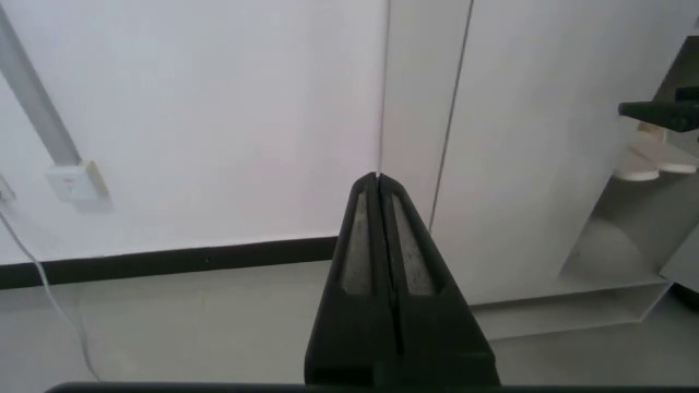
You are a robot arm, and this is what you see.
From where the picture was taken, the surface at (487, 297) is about 0.472 m away.
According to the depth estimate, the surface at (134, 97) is 0.460 m from the camera.
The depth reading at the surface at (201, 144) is 0.505 m.
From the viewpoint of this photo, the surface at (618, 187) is 0.584 m away.
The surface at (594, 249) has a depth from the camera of 0.559 m.
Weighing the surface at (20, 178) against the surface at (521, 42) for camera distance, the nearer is the surface at (521, 42).
